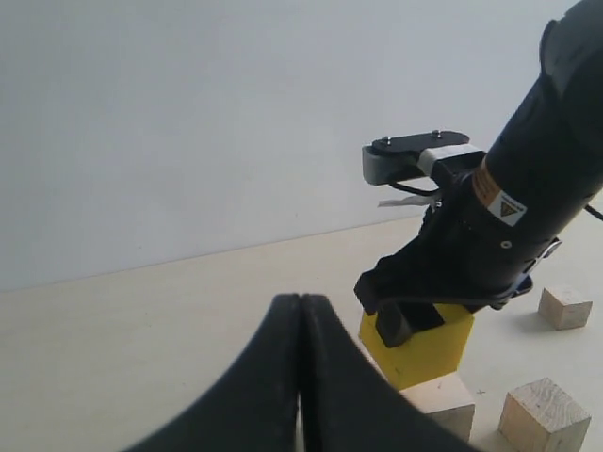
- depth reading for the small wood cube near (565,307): 22.2 inches
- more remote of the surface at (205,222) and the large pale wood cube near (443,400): The surface at (205,222)
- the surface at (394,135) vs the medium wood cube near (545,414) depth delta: 14.7 inches
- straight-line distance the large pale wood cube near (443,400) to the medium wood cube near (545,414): 3.7 inches
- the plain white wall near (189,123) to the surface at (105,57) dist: 5.2 inches
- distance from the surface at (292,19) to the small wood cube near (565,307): 20.2 inches
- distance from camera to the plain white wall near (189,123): 26.2 inches
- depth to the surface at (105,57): 23.5 inches
